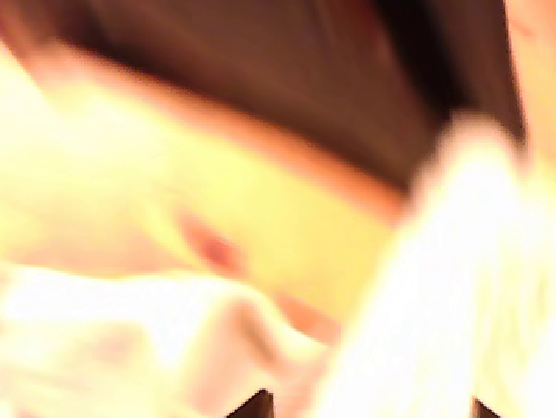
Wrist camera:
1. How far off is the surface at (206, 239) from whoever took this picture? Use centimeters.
42.8 centimeters from the camera.
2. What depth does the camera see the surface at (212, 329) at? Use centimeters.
About 40.2 centimeters from the camera.
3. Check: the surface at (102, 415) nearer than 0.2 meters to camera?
No
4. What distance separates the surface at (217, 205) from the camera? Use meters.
It's roughly 0.440 meters from the lens.
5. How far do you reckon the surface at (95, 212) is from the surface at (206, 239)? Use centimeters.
Around 6.4 centimeters.
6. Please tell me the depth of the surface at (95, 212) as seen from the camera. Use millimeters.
424 millimeters, roughly.
